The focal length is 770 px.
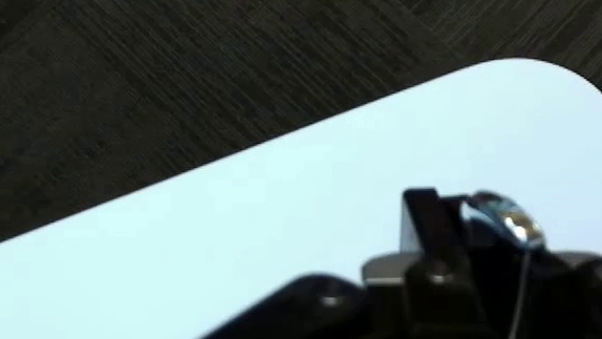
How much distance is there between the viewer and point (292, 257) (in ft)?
0.842

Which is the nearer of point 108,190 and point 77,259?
point 77,259

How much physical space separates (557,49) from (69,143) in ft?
2.079

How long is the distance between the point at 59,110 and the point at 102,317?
76.1 centimetres

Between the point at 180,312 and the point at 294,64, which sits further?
the point at 294,64

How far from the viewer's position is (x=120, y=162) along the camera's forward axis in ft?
3.109

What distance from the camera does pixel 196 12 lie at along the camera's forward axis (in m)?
1.002

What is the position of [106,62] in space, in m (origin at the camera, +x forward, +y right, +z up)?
(0.981, -0.248, 0.137)

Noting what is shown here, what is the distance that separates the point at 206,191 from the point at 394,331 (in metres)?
0.152

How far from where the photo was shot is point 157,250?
0.848 feet

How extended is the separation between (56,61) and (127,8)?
4.47 inches

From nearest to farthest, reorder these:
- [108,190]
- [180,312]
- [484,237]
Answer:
[484,237] < [180,312] < [108,190]

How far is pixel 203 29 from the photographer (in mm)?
996

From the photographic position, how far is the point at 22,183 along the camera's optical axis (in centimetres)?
93.9

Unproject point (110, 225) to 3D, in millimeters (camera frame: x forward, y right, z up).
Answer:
(262, -65, -19)

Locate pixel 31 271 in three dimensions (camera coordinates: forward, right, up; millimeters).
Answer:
(256, -89, -34)

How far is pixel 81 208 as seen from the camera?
3.058ft

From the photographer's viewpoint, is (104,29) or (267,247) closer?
(267,247)

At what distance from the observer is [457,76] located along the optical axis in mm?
273

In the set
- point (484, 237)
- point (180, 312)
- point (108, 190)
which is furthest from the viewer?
point (108, 190)

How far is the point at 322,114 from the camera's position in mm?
971

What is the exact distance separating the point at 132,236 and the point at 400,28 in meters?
0.792

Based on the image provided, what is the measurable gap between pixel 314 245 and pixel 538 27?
837 mm
